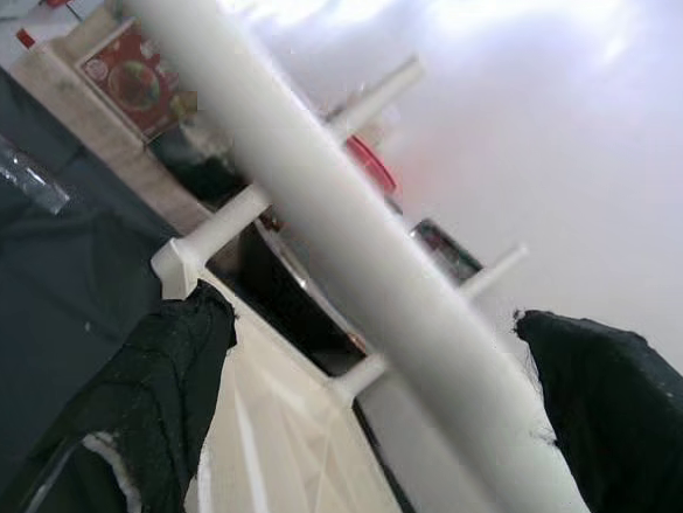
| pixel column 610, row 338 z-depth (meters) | 0.075 |
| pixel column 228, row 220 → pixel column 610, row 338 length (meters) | 0.480 |
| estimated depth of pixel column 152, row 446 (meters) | 0.066 |
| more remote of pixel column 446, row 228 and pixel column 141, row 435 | pixel column 446, row 228 |
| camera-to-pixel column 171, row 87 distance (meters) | 0.899 |
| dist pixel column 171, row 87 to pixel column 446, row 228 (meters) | 0.623 |
